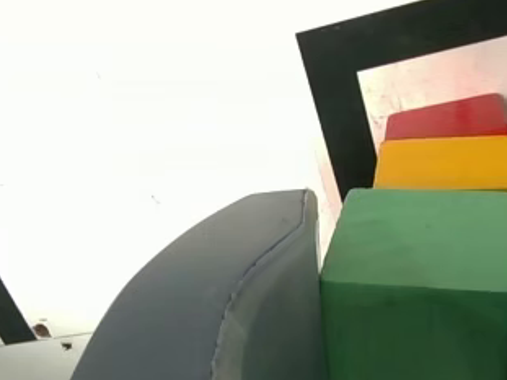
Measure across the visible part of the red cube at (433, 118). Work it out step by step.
Actual span ≈ 4.2 cm
Edges: (387, 122), (506, 113)
Span in the image = √((506 − 387)² + (122 − 113)²) = 119 px
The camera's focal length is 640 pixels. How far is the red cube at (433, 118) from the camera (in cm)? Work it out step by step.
Depth = focal length × actual span / span in the image = 640 × 4.2 / 119 = 22.6 cm
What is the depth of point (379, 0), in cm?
21.7
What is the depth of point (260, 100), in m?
0.241
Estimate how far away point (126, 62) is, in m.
0.241
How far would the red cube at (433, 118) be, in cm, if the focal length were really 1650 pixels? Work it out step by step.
Depth = focal length × actual span / span in the image = 1650 × 4.2 / 119 = 58.2 cm
